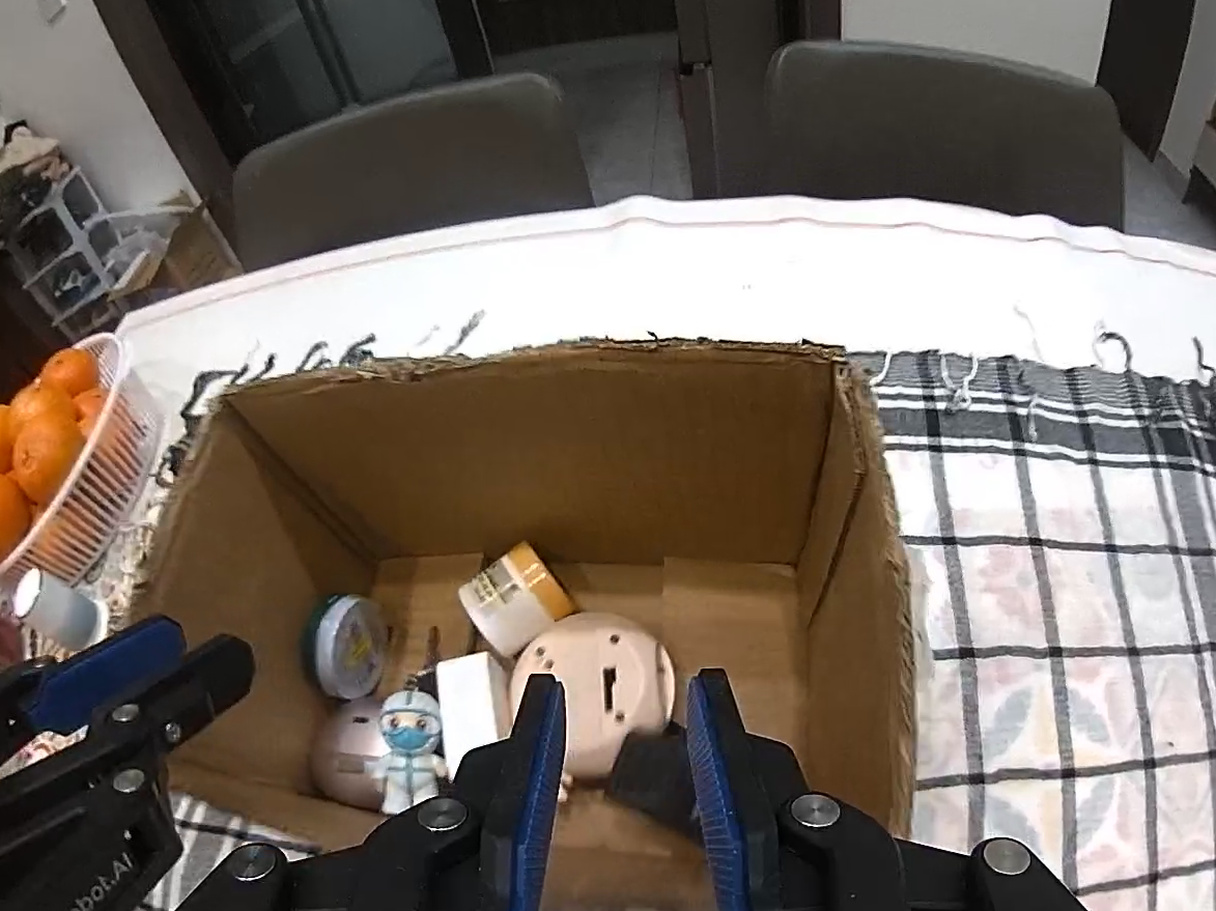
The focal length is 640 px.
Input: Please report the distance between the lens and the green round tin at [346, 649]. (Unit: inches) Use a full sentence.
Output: Relative to the camera, the green round tin at [346, 649] sits at a depth of 10.4 in.
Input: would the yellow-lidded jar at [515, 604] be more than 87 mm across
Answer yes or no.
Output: no
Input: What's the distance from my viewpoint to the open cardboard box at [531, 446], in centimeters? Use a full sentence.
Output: In this image, the depth of the open cardboard box at [531, 446] is roughly 22.7 cm.
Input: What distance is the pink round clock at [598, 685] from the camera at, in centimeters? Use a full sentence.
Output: The z-distance from the camera to the pink round clock at [598, 685] is 24.7 cm.
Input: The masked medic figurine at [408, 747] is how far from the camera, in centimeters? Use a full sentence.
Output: Measured from the camera, the masked medic figurine at [408, 747] is 23.1 cm away.
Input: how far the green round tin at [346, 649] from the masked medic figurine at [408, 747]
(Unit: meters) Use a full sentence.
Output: The straight-line distance between the green round tin at [346, 649] and the masked medic figurine at [408, 747] is 0.061 m.
